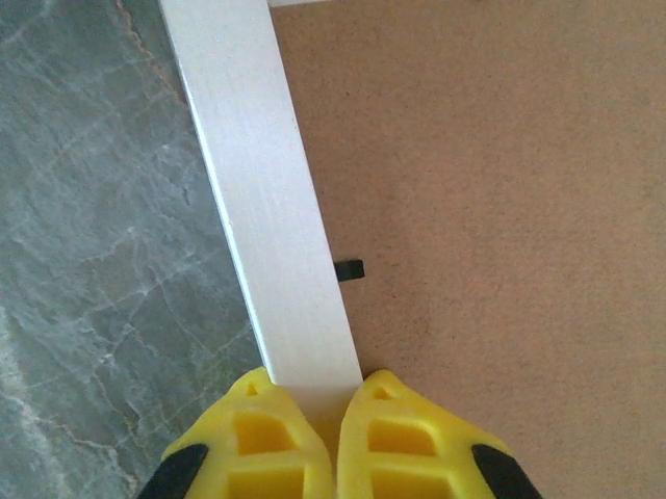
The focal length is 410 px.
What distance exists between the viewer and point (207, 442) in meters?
0.064

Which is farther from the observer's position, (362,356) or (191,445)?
(362,356)

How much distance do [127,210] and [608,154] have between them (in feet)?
0.433

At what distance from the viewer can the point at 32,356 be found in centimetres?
9.0

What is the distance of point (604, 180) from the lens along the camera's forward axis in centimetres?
11.9

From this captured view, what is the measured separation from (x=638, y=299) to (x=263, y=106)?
0.125 meters

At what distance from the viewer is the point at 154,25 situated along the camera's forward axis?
91 millimetres

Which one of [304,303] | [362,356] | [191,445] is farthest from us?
[362,356]

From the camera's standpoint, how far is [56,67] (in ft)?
0.284

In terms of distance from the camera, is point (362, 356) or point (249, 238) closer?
point (249, 238)

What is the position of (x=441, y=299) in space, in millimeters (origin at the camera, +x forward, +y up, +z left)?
(111, -15, -29)

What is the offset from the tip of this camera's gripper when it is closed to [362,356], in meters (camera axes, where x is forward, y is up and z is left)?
(0.014, 0.006, -0.006)

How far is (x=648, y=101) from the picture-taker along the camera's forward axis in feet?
0.393

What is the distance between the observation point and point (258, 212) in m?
0.083

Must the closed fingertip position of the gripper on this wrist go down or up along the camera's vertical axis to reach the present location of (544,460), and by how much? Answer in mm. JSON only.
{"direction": "down", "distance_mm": 30}

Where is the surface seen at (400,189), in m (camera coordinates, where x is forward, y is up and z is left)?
(0.107, 0.015, -0.016)

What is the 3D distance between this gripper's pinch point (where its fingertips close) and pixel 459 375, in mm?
40

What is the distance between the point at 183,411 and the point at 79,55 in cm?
8.5

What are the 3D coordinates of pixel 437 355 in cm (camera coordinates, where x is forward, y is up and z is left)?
(11.2, -3.0, -2.8)

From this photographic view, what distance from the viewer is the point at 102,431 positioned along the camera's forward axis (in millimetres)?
95

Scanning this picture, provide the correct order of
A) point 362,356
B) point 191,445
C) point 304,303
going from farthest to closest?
1. point 362,356
2. point 304,303
3. point 191,445

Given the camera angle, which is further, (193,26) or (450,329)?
(450,329)

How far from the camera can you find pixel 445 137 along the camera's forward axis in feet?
0.355

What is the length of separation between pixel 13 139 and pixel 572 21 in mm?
144

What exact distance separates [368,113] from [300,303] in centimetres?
5.2

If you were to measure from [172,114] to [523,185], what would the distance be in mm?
94

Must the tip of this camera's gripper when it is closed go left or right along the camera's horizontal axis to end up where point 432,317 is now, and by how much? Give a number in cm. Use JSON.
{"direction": "right", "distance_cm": 2.6}
